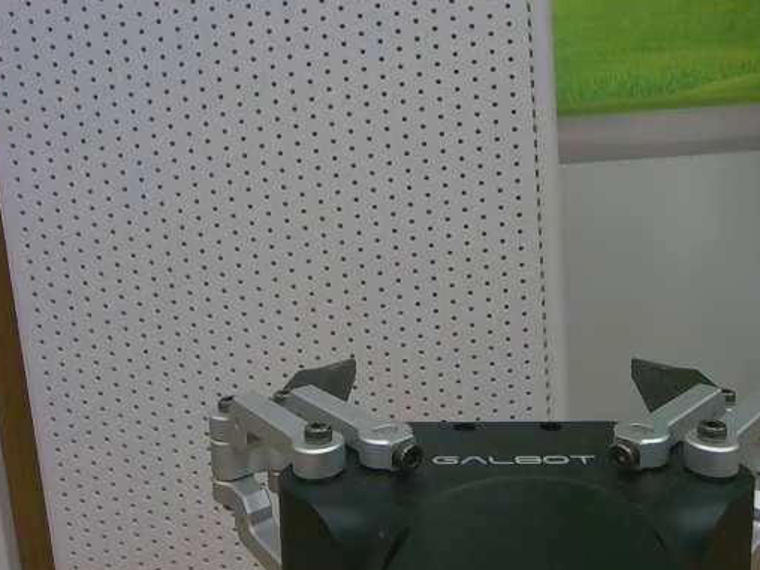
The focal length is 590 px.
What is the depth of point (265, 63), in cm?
54.7
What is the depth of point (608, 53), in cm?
104.5
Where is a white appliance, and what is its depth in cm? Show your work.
Location: (270, 168)
Edges: (5, 230), (553, 217)
Apparent span = √((553 − 5)² + (230 − 217)²) = 548 px
Real span ≈ 53.6 cm
Depth = focal length × real span ÷ apparent span = 590 × 53.6 ÷ 548 = 57.7 cm
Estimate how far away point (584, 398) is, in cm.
113.0
